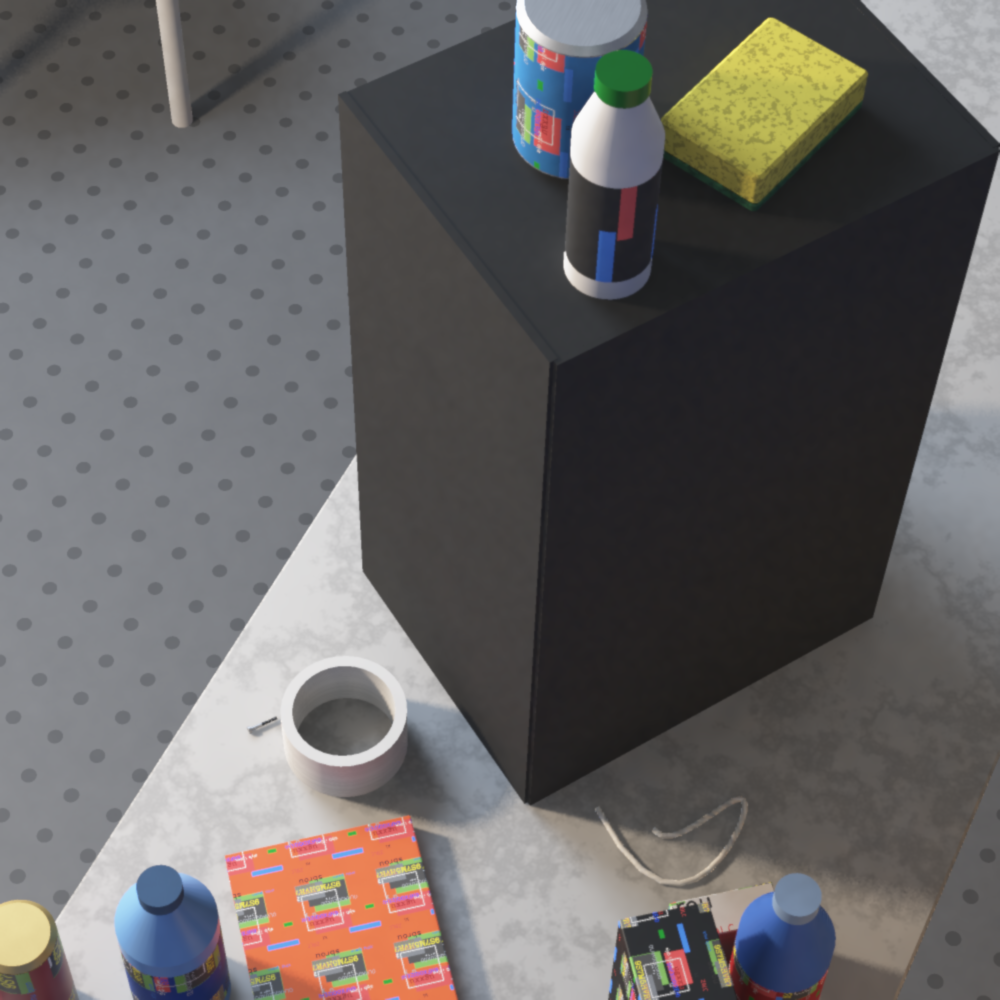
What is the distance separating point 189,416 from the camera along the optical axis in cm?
304.4

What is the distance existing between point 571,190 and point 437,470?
33.9cm

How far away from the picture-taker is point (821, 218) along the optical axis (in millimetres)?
1447

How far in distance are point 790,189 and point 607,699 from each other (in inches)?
17.81

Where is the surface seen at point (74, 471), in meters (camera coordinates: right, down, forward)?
(-0.517, -0.035, 2.995)

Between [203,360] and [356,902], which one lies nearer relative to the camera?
[356,902]

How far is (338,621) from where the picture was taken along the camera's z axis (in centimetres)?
191.0

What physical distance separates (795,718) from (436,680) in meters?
0.274

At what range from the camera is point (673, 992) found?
1.548 meters

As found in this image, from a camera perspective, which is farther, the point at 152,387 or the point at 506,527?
the point at 152,387

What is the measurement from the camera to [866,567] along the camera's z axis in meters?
1.840

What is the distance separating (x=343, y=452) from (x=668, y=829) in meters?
1.280

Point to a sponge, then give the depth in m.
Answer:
(762,113), 1.452 m

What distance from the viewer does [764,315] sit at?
1471 millimetres

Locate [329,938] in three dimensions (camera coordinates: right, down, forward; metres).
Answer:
(-0.120, 0.310, 1.741)

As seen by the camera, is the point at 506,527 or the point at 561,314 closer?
the point at 561,314

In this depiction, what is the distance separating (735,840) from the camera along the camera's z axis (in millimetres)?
1807

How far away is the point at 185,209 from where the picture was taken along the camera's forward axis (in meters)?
3.234
